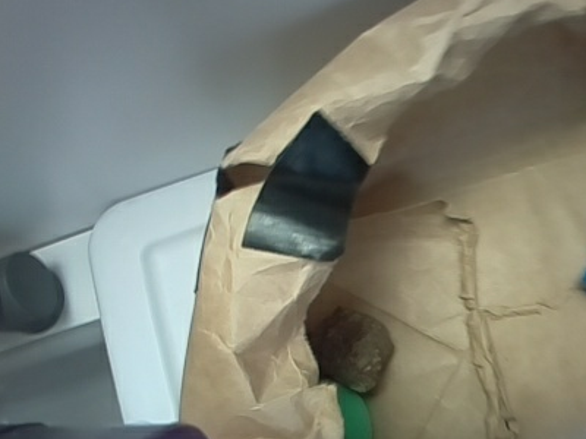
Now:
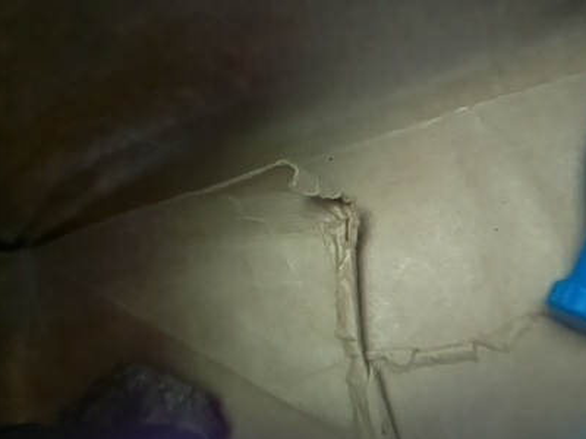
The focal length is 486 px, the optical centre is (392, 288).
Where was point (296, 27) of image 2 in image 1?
[442, 120]
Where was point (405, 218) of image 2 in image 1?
[497, 231]
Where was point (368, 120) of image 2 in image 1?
[476, 173]
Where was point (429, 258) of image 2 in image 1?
[512, 254]
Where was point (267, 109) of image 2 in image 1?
[417, 164]
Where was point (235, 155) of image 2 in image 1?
[397, 191]
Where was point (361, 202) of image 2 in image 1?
[475, 221]
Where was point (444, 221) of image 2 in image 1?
[520, 233]
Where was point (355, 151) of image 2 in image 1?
[468, 191]
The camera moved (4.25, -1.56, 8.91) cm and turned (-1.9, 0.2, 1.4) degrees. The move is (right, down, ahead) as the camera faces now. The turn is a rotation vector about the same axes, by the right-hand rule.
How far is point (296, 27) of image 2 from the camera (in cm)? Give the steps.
In image 1: (442, 120)
Lens distortion: too large to triangulate
Depth ~ 11.6 cm
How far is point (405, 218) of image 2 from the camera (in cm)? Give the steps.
In image 1: (497, 231)
Lens distortion: small
Without the rotation = (497, 231) rotated by (1.9, -0.2, -1.4) degrees = (494, 212)
Shift in x = 494 - 405 = 89 px
Pixels from centre = 494 - 392 = 102 px
Depth = (focal length * move right - pixels from centre * move ahead) / shift = (486 * 4.25 - 102 * 8.91) / 89 = (2065.5 - 908.82) / 89 = 1156.68 / 89 = 13.0 cm
